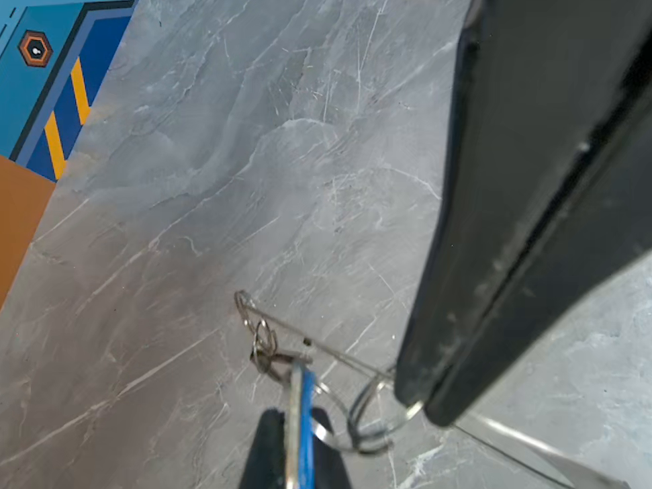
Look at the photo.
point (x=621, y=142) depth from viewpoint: 2.3 inches
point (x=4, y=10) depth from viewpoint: 19.4 inches
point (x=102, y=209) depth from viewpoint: 22.7 inches
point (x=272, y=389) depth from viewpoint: 18.0 inches
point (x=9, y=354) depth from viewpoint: 22.0 inches
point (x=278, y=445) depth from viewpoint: 3.4 inches
